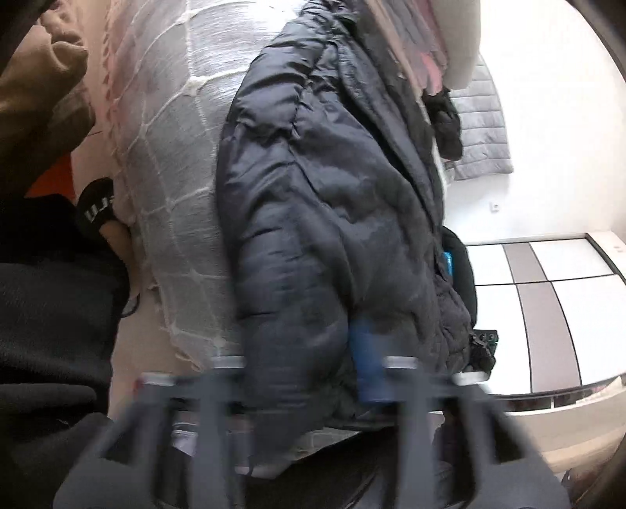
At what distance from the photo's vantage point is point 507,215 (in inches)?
67.43

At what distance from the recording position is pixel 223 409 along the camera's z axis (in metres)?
0.061

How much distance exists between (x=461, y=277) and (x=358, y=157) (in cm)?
80.1

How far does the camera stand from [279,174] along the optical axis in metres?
0.116

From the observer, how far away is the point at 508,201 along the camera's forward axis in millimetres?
1652

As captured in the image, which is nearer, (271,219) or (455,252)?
(271,219)

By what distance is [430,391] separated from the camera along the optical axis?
66 mm

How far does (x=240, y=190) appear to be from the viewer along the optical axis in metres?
0.117

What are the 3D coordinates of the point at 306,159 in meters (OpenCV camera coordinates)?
(-0.002, -0.054, 0.127)

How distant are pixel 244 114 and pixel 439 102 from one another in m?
1.537

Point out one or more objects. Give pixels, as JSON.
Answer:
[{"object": "large black puffer jacket", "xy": [333, 204]}, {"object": "grey fringed blanket", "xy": [183, 156]}, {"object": "brown garment", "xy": [35, 90]}]

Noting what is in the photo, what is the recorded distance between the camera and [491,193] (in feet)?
5.645

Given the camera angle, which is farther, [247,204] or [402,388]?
[247,204]

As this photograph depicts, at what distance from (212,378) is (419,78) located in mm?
1011

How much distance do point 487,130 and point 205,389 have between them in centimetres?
228.1

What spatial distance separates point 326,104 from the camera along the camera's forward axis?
13.9 cm

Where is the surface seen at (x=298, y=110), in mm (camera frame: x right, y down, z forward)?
(-7, -87, 124)

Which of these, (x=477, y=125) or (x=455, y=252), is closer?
(x=455, y=252)
